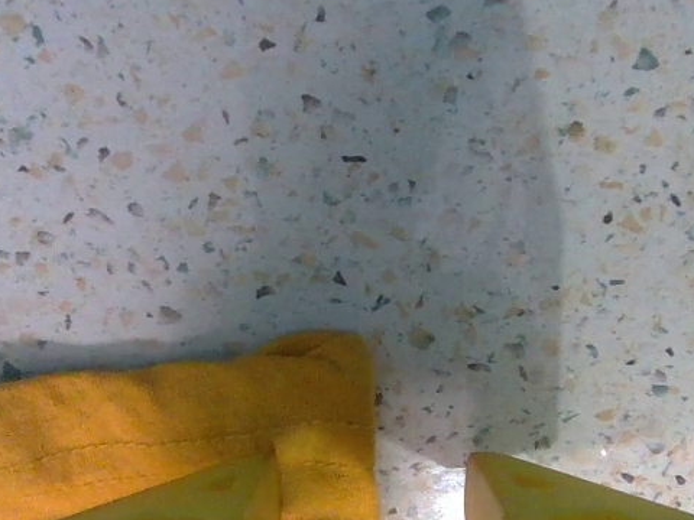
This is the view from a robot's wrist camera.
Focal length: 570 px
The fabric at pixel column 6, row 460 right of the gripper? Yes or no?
no
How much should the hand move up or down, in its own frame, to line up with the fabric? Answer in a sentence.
In the tool frame, the fabric's up/down displacement from the approach line is 0.006 metres up.
